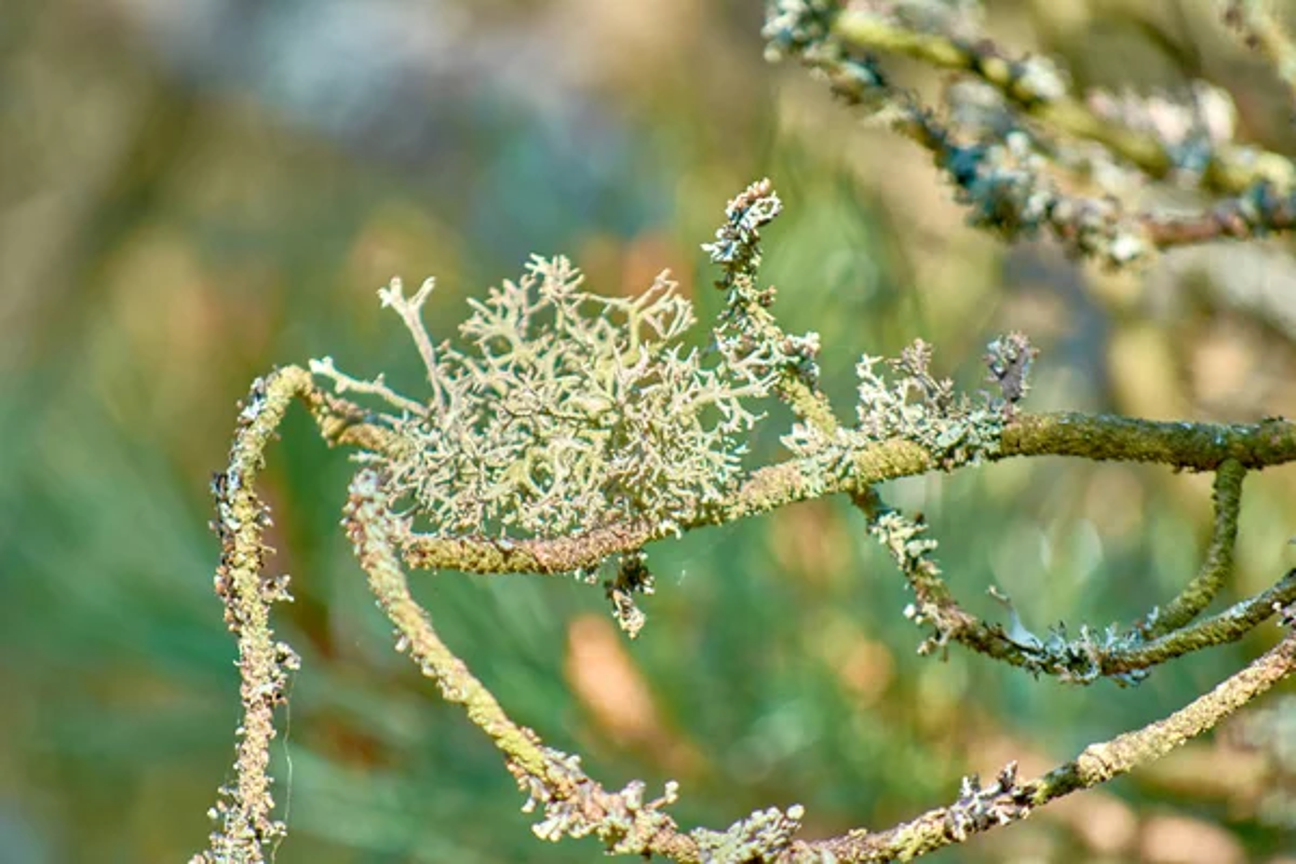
the curved branch at pixel (1212, 556) longest visible dimension = 2 cm.
the bushy lichen clump length = 5 cm.
